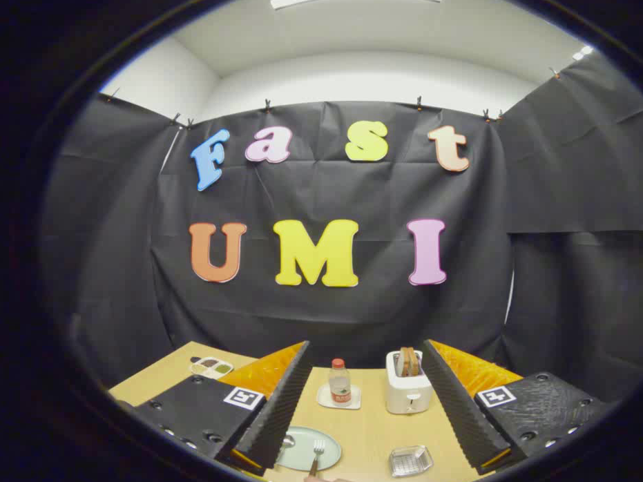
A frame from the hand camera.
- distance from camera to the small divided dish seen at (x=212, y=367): 0.68m
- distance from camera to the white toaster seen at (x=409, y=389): 0.39m
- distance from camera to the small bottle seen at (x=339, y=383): 0.48m
